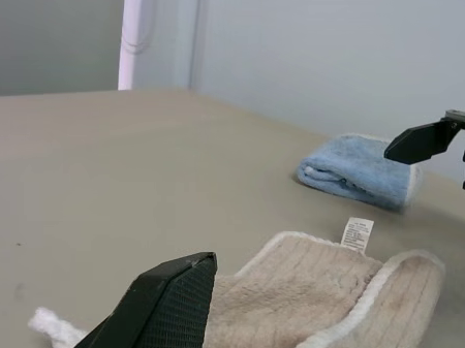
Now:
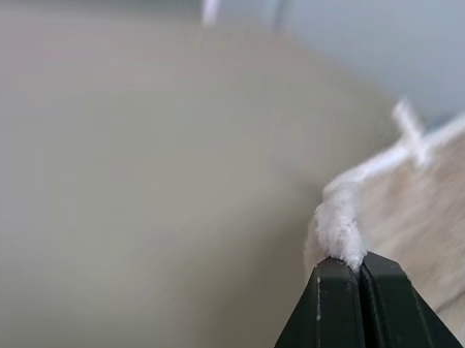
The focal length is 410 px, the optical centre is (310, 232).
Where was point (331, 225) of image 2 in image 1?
moved
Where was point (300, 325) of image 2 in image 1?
on the gripper
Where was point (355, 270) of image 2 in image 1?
on the gripper
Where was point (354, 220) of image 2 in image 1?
moved
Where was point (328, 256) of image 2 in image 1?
on the gripper
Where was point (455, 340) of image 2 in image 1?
on the gripper
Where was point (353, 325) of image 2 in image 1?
on the gripper
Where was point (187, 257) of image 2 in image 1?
out of view
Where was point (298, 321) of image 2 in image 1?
on the gripper
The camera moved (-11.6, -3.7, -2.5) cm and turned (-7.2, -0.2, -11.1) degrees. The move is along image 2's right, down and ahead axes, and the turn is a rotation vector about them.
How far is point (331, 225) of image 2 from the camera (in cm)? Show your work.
Match in image 1: it moved, so can't triangulate
Depth by eye ~ 10.0 cm
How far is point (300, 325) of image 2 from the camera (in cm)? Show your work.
Match in image 1: it moves with the camera, so can't triangulate
Depth by eye ~ 7.0 cm
